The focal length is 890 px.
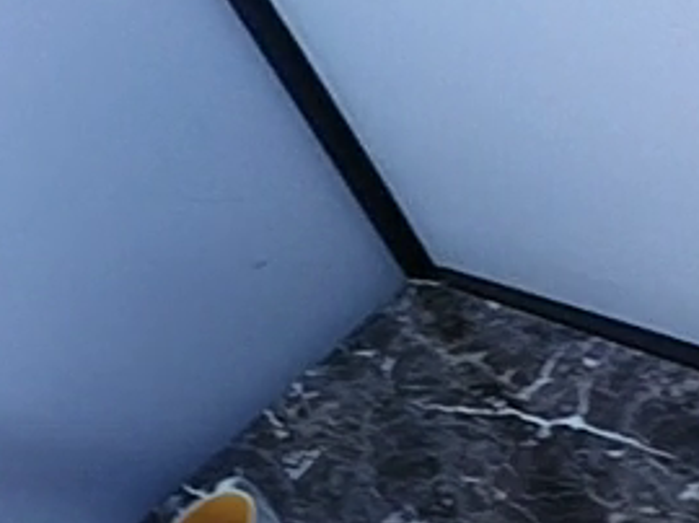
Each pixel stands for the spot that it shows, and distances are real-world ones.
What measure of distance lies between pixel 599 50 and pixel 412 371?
15.82 inches

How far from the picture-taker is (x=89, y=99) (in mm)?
867

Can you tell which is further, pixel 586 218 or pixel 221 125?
pixel 221 125

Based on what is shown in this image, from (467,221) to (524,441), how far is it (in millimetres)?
270

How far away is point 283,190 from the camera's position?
987 millimetres

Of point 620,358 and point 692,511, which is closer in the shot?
point 692,511

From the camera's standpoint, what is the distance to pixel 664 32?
1.669 ft

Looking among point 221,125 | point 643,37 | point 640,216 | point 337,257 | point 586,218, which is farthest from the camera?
point 337,257

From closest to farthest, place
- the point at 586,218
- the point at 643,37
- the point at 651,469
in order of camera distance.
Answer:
the point at 643,37 < the point at 651,469 < the point at 586,218

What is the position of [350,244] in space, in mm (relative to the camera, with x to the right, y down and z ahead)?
(2, -20, 1037)

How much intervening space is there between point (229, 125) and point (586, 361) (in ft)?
1.49

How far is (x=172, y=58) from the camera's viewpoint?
0.90m

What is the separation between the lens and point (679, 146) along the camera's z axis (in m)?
0.56

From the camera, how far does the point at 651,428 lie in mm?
633

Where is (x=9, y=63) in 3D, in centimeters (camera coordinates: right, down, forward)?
(-33.6, -19.8, 82.2)

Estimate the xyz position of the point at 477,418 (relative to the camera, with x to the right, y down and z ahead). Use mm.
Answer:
(111, 135, 755)

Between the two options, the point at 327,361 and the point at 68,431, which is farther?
the point at 327,361

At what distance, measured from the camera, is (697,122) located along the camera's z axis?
0.53 meters

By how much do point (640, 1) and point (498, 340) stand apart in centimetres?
39.9

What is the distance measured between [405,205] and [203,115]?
247 mm

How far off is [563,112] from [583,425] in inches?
9.61

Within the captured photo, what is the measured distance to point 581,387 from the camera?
716 mm

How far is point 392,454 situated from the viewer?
0.78 metres
